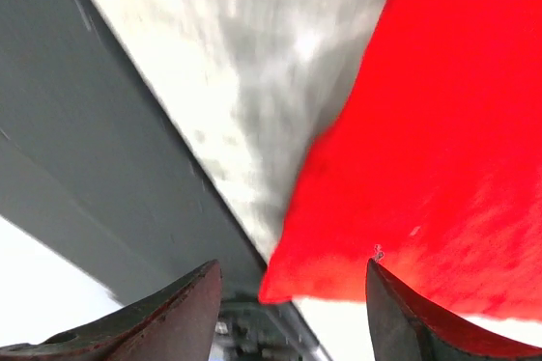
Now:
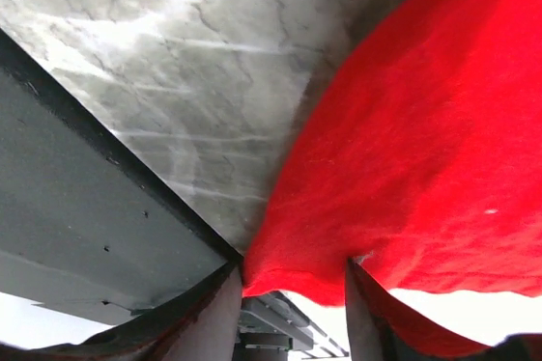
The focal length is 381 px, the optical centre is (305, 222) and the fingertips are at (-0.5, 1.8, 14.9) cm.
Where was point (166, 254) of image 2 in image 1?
[210, 244]
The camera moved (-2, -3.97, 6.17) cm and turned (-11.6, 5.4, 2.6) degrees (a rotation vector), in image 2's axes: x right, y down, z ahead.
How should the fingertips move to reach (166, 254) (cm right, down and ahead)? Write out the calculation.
Match in image 1: (210, 244)
Lens distortion: small
Corrected for the turn = (210, 244) rotated by (11.6, -5.4, -2.6) degrees = (169, 171)
Disparity in y = 171 - 254 = -83 px
Pixels from centre = 171 - 222 = -51 px
Depth = (focal length * move down - pixels from centre * move ahead) / disparity = (381 * (-3.97) - (-51) * 6.17) / (-83) = (-1512.57 - (-314.67)) / (-83) = -1197.9 / (-83) = 14.4 cm
Right of the camera = (x - centre x) * depth / focal length = (166 - 305) * 14.4 / 381 = -5.3 cm
Down from the camera = (y - centre y) * depth / focal length = (254 - 222) * 14.4 / 381 = 1.2 cm
Offset = (right, down, depth) - fingertips = (-5.3, 1.2, 14.4) - (-0.5, 1.8, 14.9) = (-4.8, -0.6, -0.5) cm
If I closed now, would that point be between the fingertips? maybe
